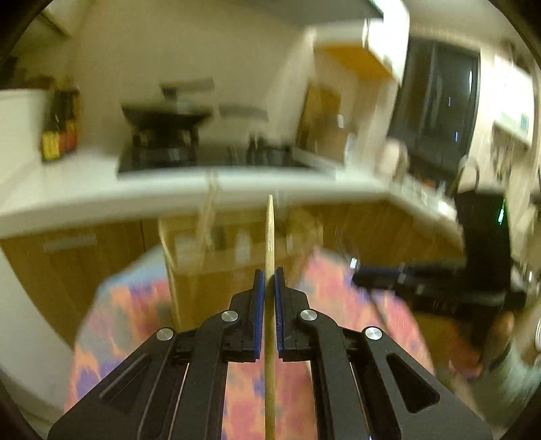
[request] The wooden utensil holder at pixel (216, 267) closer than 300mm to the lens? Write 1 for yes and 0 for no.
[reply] 1
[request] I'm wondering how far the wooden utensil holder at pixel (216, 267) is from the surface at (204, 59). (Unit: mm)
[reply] approx 951mm
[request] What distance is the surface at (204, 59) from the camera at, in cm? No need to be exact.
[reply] 67cm, roughly.
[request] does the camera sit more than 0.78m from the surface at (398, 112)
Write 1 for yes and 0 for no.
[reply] 1
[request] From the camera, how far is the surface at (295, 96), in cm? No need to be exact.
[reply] I'd estimate 103cm.
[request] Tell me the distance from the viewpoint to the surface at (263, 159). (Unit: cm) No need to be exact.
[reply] It's about 67cm away.
